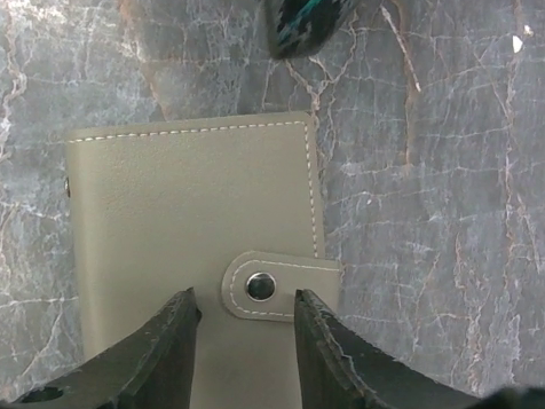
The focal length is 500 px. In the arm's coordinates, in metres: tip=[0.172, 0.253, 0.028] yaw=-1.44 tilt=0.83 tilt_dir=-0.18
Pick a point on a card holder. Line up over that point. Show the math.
Card holder: at (196, 202)
Going straight down, the gripper lands at: (238, 295)
Offset right in the picture ~ -0.012 m
Offset up in the picture ~ 0.029 m
Picture right, in the arm's axes = (cos(yaw), sin(yaw)) = (cos(-1.44), sin(-1.44)) = (0.130, -0.991)
Picture up, in the arm's axes = (-sin(yaw), cos(yaw)) = (0.991, 0.130)
Move = offset right * picture right + offset up * picture up = -0.012 * (0.130, -0.991) + 0.029 * (0.991, 0.130) = (0.027, 0.016) m
Target = tip + move = (0.172, 0.253) + (0.027, 0.016) = (0.199, 0.269) m
Distance to move = sqrt(0.027**2 + 0.016**2) = 0.031 m
Lined up to begin with (within 0.02 m)? 0.031 >= 0.02, so no
